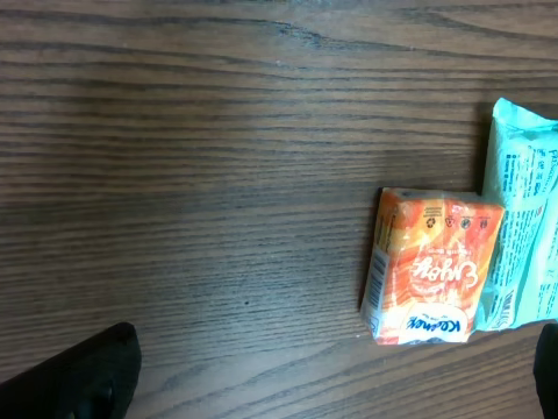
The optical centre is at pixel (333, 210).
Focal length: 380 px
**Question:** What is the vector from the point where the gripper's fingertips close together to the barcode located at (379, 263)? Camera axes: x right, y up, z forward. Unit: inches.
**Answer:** (0.9, 0.3, 3.3)

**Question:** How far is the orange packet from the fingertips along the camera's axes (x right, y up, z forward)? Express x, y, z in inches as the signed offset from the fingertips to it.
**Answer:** (1.8, 1.1, 2.8)

